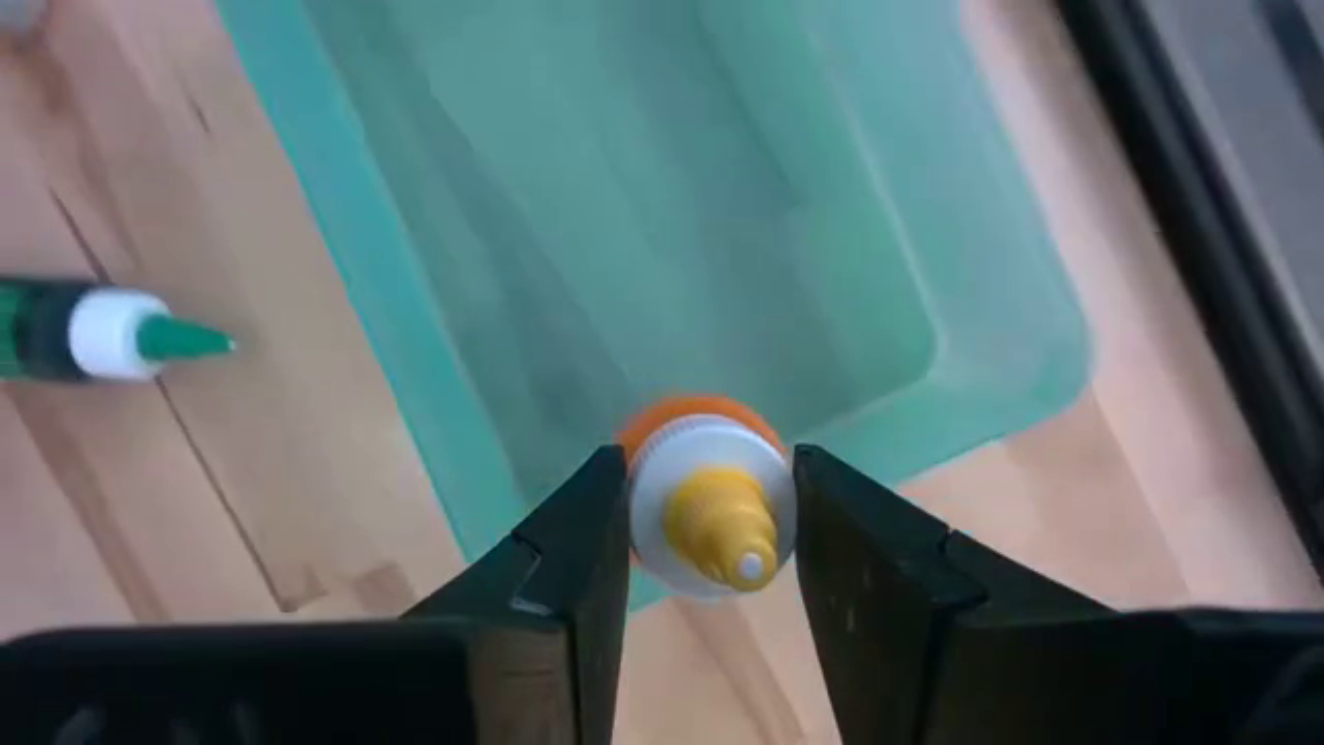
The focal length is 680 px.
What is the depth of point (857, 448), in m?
0.251
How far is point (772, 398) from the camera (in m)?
0.248
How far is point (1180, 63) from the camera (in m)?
0.244
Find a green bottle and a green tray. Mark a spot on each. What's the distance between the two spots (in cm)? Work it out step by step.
Green bottle: at (85, 332), depth ~ 19.9 cm
Green tray: at (658, 197), depth ~ 24.4 cm
Offset across the image ~ 17.9 cm
Depth offset = 24.4 - 19.9 = 4.5 cm
Total distance = sqrt(offset across the image**2 + depth offset**2) = sqrt(17.9**2 + 4.5**2) = 18.5 cm
